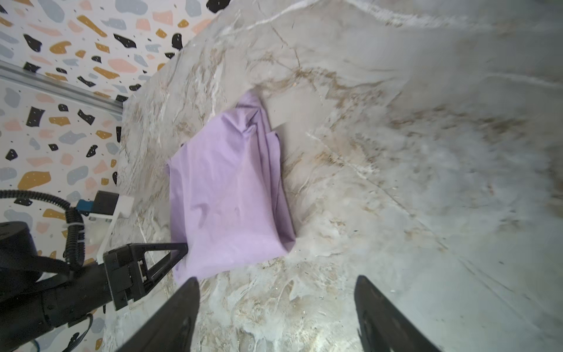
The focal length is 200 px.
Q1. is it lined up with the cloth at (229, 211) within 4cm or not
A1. No.

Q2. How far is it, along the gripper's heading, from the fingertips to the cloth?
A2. 14.3cm.

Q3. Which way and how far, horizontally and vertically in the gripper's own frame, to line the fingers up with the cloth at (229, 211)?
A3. Left by 5.8cm, down by 6.6cm.

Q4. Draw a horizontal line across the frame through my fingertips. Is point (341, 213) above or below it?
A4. Above.

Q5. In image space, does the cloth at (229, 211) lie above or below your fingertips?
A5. Above.

